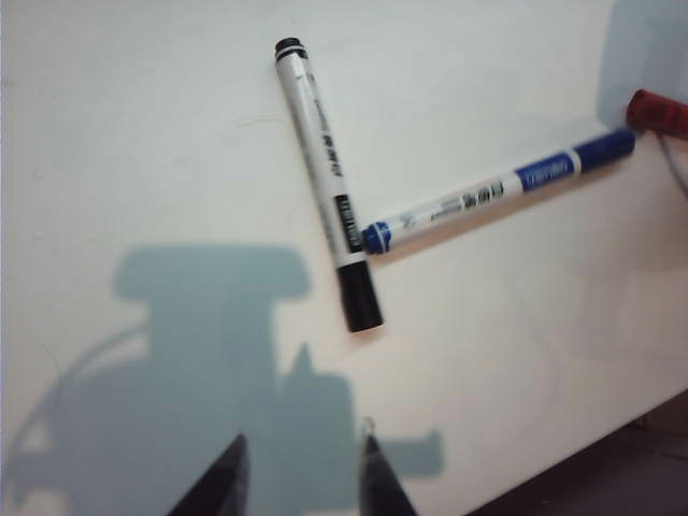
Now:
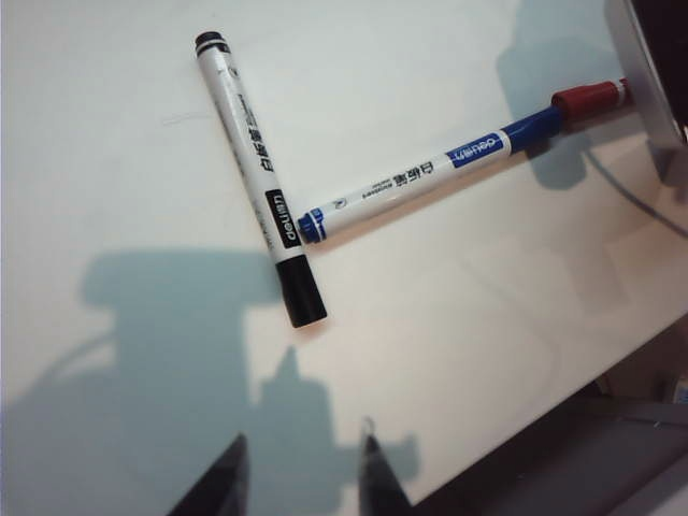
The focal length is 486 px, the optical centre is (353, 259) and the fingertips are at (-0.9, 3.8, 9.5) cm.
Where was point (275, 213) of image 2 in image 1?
[341, 218]
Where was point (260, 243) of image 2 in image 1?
[322, 246]
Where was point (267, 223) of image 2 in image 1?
[331, 227]
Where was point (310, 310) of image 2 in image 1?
[367, 316]
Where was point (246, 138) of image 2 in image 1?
[319, 143]
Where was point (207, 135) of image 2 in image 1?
[279, 138]
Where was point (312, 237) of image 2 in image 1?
[375, 248]
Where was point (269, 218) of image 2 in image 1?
[334, 223]
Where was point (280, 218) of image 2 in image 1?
[345, 224]
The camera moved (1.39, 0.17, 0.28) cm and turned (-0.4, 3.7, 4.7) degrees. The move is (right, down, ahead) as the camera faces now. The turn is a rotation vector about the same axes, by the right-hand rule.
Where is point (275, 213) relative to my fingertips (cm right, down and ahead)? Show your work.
Same point in image 1: (341, 218)
Lens distortion: small
Corrected for the turn = (341, 218) rotated by (0.4, -3.7, -4.7) degrees = (306, 217)
Disparity in x = 306 - 275 = 31 px
Pixels from centre = 306 - 353 = -47 px
Depth = (focal length × move right - pixels from centre × move ahead) / disparity = (486 × 1.39 - (-47) × 0.28) / 31 = (675.54 - (-13.16)) / 31 = 688.7 / 31 = 22.2 cm
Right of the camera = (x - centre x) × depth / focal length = (275 - 353) × 22.2 / 486 = -3.6 cm
Down from the camera = (y - centre y) × depth / focal length = (213 - 259) × 22.2 / 486 = -2.1 cm
From the fingertips = (right, down, depth) - fingertips = (-3.6, -2.1, 22.2) - (-0.9, 3.8, 9.5) = (-2.7, -5.9, 12.7) cm
Between the fingers? no
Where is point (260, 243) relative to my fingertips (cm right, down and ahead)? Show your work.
Same point in image 1: (322, 246)
Lens distortion: small
Corrected for the turn = (322, 246) rotated by (0.4, -3.7, -4.7) degrees = (289, 246)
Disparity in x = 289 - 260 = 29 px
Pixels from centre = 289 - 353 = -64 px
Depth = (focal length × move right - pixels from centre × move ahead) / disparity = (486 × 1.39 - (-64) × 0.28) / 29 = (675.54 - (-17.92)) / 29 = 693.46 / 29 = 23.9 cm
Right of the camera = (x - centre x) × depth / focal length = (260 - 353) × 23.9 / 486 = -4.6 cm
Down from the camera = (y - centre y) × depth / focal length = (243 - 259) × 23.9 / 486 = -0.8 cm
From the fingertips = (right, down, depth) - fingertips = (-4.6, -0.8, 23.9) - (-0.9, 3.8, 9.5) = (-3.7, -4.6, 14.4) cm
Between the fingers? no
